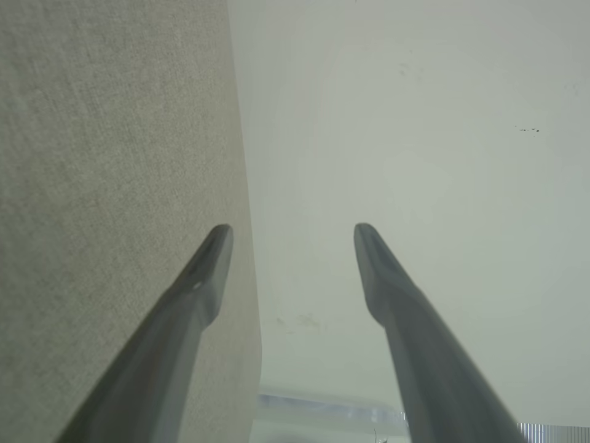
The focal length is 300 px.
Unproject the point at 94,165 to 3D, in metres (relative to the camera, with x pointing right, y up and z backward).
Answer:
(-0.096, 0.027, -0.144)

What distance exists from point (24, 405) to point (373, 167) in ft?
1.988

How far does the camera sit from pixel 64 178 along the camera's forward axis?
13.0cm

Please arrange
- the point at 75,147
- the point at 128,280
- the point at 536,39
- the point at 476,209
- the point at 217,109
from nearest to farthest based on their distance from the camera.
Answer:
the point at 75,147
the point at 128,280
the point at 217,109
the point at 536,39
the point at 476,209

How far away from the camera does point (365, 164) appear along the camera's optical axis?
0.624 metres

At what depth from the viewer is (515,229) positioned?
0.674 m

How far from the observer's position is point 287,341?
40.08 inches

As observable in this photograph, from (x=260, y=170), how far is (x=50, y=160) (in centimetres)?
54.6

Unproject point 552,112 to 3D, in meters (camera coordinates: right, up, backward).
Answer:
(0.479, 0.203, -0.524)

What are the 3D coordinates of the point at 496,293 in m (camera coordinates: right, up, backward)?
(0.543, -0.193, -0.789)

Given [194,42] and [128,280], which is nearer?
[128,280]

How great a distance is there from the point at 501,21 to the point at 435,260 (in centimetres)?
51.8

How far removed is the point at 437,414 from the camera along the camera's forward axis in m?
0.054

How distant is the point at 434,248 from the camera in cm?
72.8

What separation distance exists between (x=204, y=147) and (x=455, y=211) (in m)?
0.598

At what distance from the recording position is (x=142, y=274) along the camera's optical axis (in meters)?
0.188

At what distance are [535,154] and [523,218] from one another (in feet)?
0.514

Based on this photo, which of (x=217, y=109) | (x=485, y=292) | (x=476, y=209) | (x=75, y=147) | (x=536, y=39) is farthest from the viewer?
(x=485, y=292)

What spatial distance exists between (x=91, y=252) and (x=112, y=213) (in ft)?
0.074

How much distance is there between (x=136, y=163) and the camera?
17.2 centimetres

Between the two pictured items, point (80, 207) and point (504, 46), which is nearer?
point (80, 207)

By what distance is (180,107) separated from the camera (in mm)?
214

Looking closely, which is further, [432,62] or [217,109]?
[432,62]
